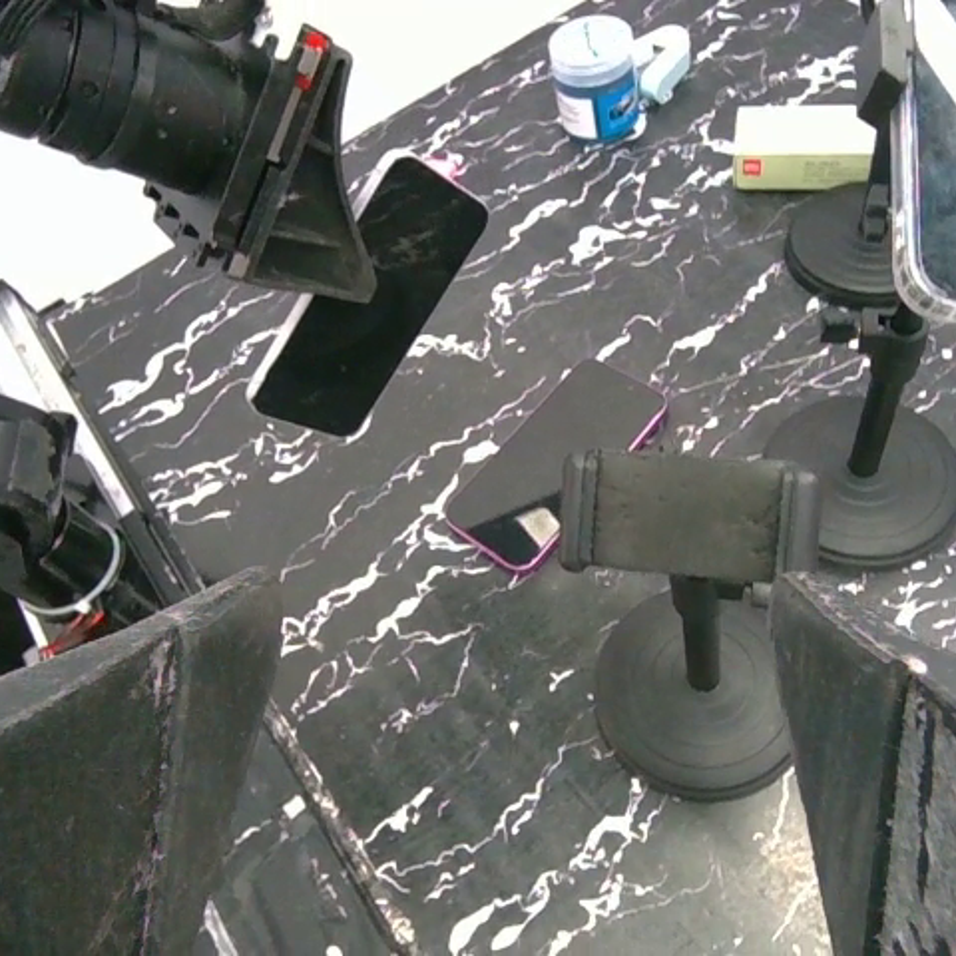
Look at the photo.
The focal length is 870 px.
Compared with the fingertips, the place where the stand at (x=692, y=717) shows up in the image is lower.
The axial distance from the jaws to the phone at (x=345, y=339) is 25.4 centimeters.
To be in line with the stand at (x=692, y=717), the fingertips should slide 7.1 centimeters right.
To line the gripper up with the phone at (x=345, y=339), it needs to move 10.0 centimeters left.
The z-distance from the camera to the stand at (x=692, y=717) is 42.4 centimeters.
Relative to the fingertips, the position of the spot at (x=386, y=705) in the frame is lower.
